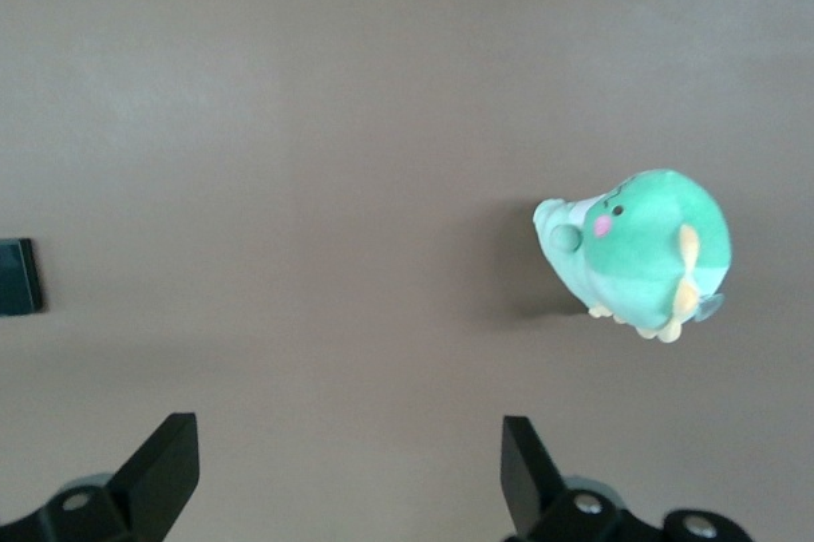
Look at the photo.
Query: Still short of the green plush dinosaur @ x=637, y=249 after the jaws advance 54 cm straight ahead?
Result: No
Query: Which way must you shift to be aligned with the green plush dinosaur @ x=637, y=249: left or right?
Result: Right
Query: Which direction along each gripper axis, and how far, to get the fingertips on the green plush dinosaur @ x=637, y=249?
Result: 19.8 cm right / 2.7 cm up / 22.2 cm forward
